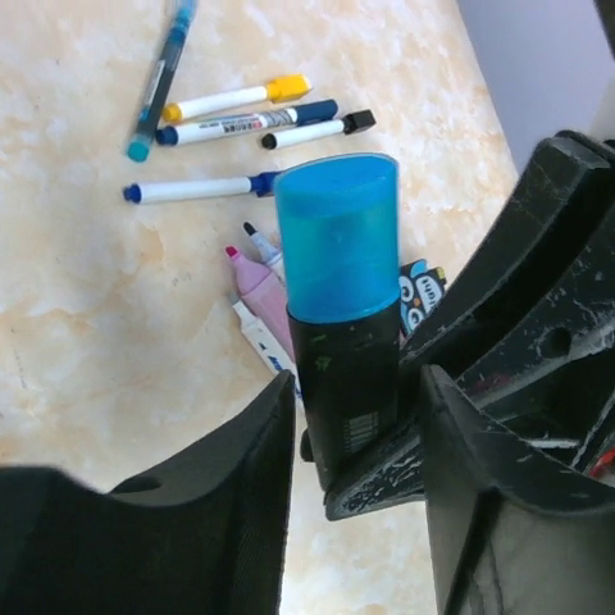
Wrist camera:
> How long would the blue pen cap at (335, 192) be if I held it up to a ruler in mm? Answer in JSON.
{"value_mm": 35}
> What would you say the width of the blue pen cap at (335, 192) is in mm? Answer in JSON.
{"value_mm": 24}
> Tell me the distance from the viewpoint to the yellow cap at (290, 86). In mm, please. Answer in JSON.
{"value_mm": 353}
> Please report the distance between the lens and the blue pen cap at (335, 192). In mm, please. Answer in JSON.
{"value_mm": 106}
